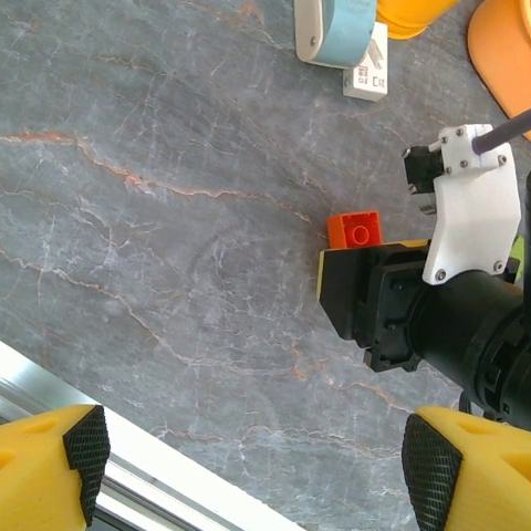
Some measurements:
If the gripper and the yellow cup seen at x=406, y=17 were listed in the camera's left-to-right order, would the yellow cup seen at x=406, y=17 come last?
=> yes
For the slowest grab of the orange tub seen at x=514, y=61, should the gripper parked at the left or right edge of the picture be used?
=> left
